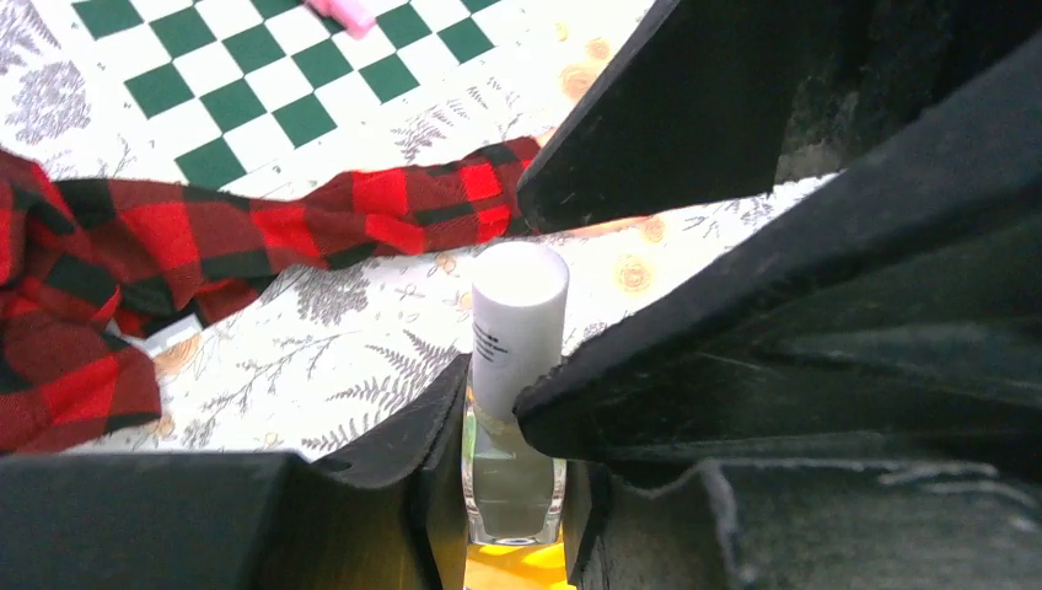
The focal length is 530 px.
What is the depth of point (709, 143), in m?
0.101
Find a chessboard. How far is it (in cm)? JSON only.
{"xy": [243, 74], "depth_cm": 39.9}
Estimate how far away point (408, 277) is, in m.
0.378
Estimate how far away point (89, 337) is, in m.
0.278
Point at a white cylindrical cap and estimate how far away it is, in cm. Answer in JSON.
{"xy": [522, 271], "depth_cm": 8.1}
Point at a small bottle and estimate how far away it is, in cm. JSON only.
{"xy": [511, 476], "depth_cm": 9.8}
